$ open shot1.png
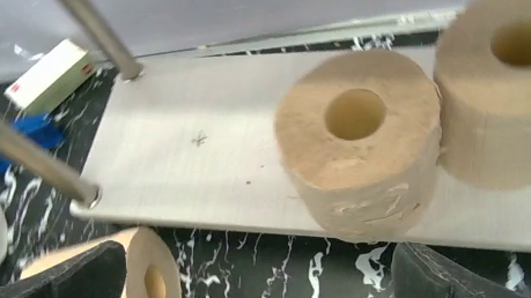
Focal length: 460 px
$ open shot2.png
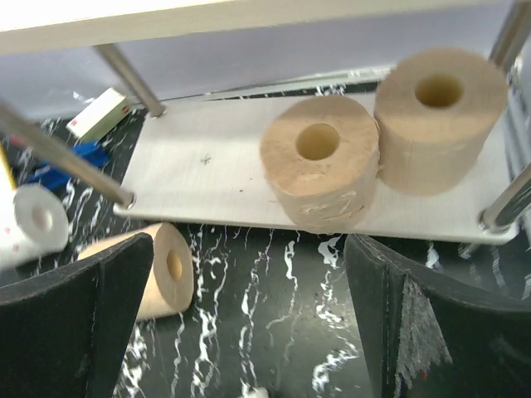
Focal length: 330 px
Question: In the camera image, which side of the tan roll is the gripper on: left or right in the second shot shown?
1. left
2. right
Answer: 1

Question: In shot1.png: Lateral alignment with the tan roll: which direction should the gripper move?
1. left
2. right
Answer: 2

